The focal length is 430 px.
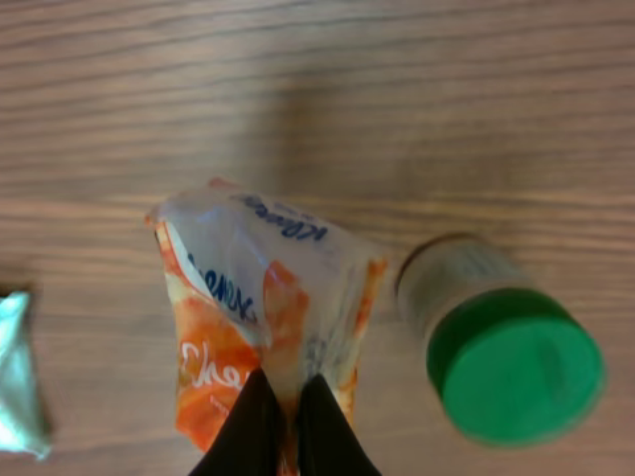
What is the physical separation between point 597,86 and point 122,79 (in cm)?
23.3

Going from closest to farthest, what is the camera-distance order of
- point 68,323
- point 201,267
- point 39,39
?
point 201,267
point 39,39
point 68,323

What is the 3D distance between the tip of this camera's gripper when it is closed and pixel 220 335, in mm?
22

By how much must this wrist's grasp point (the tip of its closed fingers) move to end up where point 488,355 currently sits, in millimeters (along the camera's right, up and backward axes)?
(72, -11, -76)

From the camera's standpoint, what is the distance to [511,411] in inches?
7.00

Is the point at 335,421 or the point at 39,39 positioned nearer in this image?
the point at 335,421

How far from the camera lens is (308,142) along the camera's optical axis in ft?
0.718

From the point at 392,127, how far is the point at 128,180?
0.457 ft

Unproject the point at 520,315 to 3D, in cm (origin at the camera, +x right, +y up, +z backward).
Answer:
(7.9, -3.0, -17.0)

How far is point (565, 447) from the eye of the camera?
312 mm

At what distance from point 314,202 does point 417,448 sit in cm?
19.8

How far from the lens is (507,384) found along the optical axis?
0.572 ft

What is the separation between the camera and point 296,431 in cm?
7.8

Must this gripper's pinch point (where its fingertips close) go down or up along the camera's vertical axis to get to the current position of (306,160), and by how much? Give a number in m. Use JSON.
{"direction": "up", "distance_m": 0.075}

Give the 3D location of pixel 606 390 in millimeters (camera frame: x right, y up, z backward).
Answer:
(192, -101, -293)

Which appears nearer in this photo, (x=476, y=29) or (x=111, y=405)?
(x=476, y=29)

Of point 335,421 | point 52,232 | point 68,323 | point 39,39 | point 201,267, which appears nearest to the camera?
point 335,421

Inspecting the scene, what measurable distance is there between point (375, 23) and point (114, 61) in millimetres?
125

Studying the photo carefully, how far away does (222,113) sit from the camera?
8.29 inches

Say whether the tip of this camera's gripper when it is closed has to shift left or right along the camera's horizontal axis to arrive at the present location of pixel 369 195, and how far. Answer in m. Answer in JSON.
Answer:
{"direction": "right", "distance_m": 0.033}

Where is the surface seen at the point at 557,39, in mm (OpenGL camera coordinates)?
(114, 94, -207)

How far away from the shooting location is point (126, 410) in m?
0.281

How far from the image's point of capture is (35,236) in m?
0.229

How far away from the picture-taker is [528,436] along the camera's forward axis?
181mm

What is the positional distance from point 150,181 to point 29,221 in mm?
73

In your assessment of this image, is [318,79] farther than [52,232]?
No

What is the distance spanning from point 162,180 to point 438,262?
0.152 m
